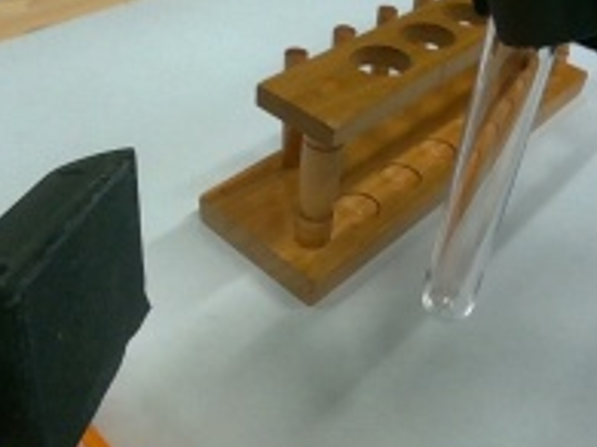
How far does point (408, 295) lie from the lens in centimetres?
27.1

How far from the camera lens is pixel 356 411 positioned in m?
0.23

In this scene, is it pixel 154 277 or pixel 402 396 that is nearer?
pixel 402 396

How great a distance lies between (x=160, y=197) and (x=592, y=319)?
0.19 m

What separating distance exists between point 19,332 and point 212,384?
0.18 meters

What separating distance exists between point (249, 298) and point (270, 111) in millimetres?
80

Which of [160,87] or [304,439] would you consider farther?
[160,87]

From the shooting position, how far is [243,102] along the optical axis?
362mm

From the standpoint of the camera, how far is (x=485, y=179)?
0.14m

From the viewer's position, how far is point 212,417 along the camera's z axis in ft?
0.75

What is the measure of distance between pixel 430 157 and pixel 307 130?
115mm

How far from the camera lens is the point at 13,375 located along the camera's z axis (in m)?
0.07

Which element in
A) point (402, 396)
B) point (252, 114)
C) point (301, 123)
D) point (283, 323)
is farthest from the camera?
point (252, 114)

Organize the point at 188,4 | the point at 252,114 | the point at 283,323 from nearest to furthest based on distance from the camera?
1. the point at 283,323
2. the point at 252,114
3. the point at 188,4

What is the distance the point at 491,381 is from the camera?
24.4 centimetres

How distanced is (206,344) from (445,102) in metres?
0.18

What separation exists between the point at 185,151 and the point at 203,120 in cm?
2.9

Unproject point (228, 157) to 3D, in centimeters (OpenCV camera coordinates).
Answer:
(-3.4, -3.3, 32.8)

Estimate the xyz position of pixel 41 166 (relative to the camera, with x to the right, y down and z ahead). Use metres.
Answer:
(-0.120, -0.027, 0.314)

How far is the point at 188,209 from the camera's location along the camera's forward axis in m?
0.30

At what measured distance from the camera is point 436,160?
312 mm

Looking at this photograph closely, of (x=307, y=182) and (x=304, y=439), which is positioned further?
(x=307, y=182)

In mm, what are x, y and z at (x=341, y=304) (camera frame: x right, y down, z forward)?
(17, 32, 266)
